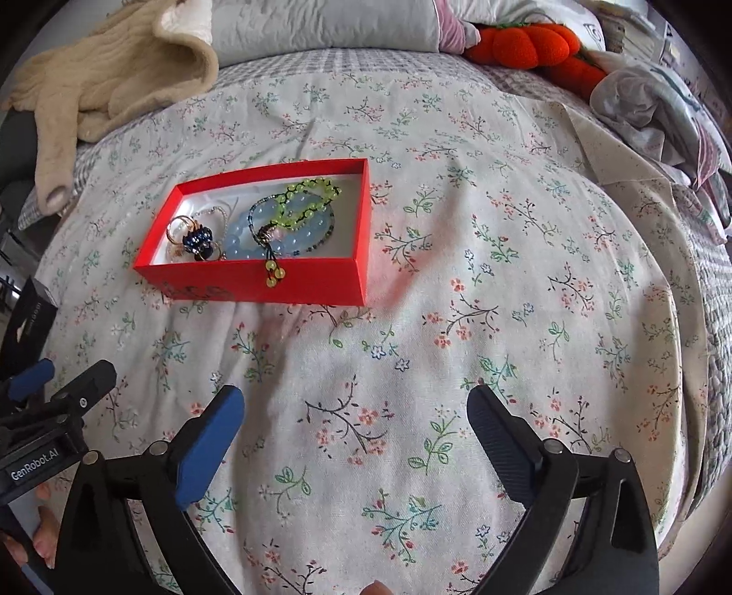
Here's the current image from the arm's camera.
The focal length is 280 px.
Please verify whether the lens is less than 30 centimetres from the spot at (404, 460). Answer: yes
How far is the spot at (223, 121) located from the spot at (464, 423)? Measure in cm. Just the number. Answer: 52.5
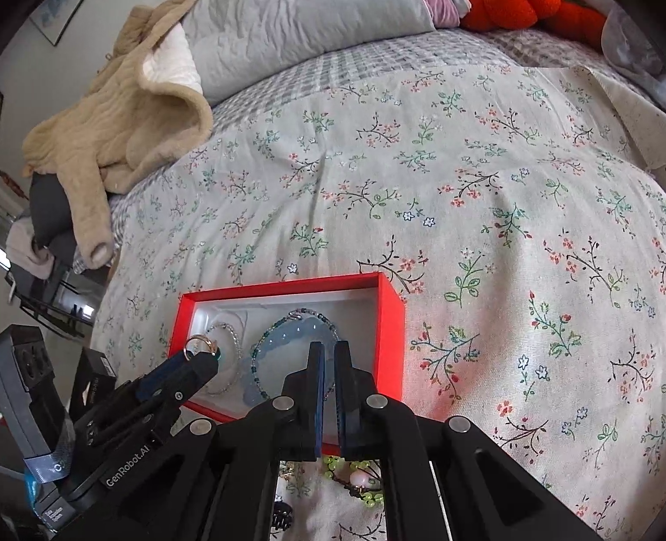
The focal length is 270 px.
Please verify whether the lens is less than 20 centimetres from the spot at (132, 303). Answer: no
How far is the spot at (238, 330) located from the spot at (158, 183)? Measure in cm. Just the number. Answer: 46.4
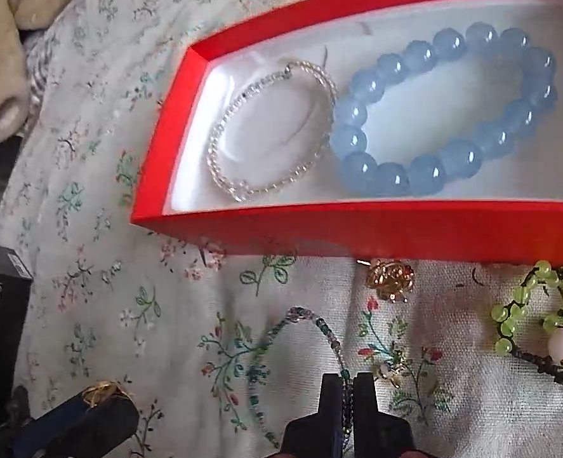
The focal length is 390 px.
Please verify whether the lens is less than 4 centimetres from the spot at (449, 205). Answer: no
How far is the spot at (469, 426) located from the spot at (547, 320)? Measure in cm. Just the number. Answer: 4.5
